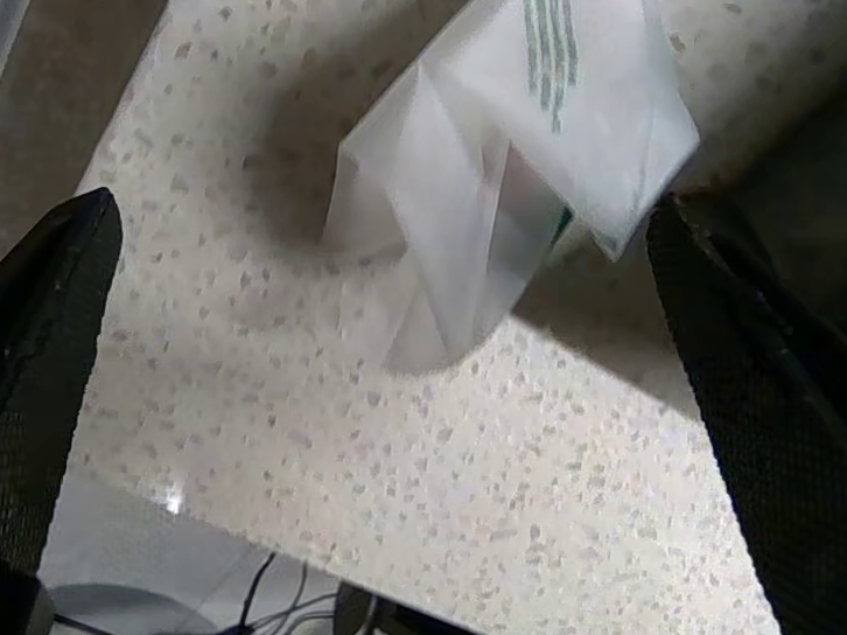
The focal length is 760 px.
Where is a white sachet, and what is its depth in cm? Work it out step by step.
Pixel: (450, 173)
Edge pixels: (428, 47), (628, 239)
Apparent size = √((628 - 428)² + (239 - 47)²) = 277 px
True size ≈ 4.3 cm
Distance = focal length · true size / apparent size = 760 · 4.3 / 277 = 11.8 cm
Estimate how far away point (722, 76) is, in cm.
14.4
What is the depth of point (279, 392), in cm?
18.9
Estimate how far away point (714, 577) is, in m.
0.23
